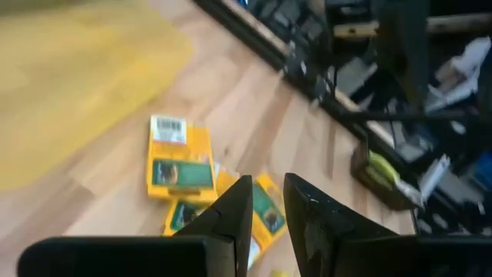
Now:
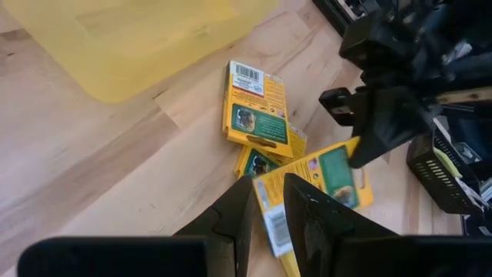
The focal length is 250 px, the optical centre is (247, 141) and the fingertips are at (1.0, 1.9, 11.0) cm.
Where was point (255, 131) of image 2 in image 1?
[178, 183]
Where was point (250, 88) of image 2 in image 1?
[172, 140]
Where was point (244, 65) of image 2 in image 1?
[166, 117]
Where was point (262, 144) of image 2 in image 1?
[186, 194]
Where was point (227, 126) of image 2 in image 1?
[147, 184]
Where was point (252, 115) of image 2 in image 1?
[174, 166]
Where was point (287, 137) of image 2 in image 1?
[213, 181]
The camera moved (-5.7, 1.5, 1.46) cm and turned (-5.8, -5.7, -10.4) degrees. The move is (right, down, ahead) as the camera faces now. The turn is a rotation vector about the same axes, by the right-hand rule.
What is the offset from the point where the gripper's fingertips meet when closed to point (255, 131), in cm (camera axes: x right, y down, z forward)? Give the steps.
Match in image 1: (178, 183)
Lens distortion: small
Without the rotation = (178, 183) rotated by (5.8, 5.7, 10.4) degrees = (201, 146)
Parallax in x = 201 - 255 = -54 px
Pixels from centre = 201 - 247 = -46 px
Depth = (focal length * move right - pixels from centre * move ahead) / parallax = (250 * (-5.7) - (-46) * 1.46) / (-54) = (-1425 - (-67.16)) / (-54) = -1357.84 / (-54) = 25.1 cm
Right of the camera = (x - centre x) * depth / focal length = (255 - 247) * 25.1 / 250 = 0.8 cm
Down from the camera = (y - centre y) * depth / focal length = (131 - 141) * 25.1 / 250 = -1.0 cm
Offset = (right, down, depth) - fingertips = (0.8, -1.0, 25.1) - (1.0, 1.9, 11.0) = (-0.2, -2.9, 14.1) cm
Would closing now pinch that exact spot? no
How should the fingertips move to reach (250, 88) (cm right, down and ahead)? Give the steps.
Match in image 1: (172, 140)
Lens distortion: small
Without the rotation = (172, 140) rotated by (5.8, 5.7, 10.4) degrees = (201, 104)
Parallax in x = 201 - 250 = -49 px
Pixels from centre = 201 - 247 = -46 px
Depth = (focal length * move right - pixels from centre * move ahead) / parallax = (250 * (-5.7) - (-46) * 1.46) / (-49) = (-1425 - (-67.16)) / (-49) = -1357.84 / (-49) = 27.7 cm
Right of the camera = (x - centre x) * depth / focal length = (250 - 247) * 27.7 / 250 = 0.3 cm
Down from the camera = (y - centre y) * depth / focal length = (88 - 141) * 27.7 / 250 = -5.9 cm
Offset = (right, down, depth) - fingertips = (0.3, -5.9, 27.7) - (1.0, 1.9, 11.0) = (-0.7, -7.8, 16.7) cm
Would closing now pinch that exact spot? no
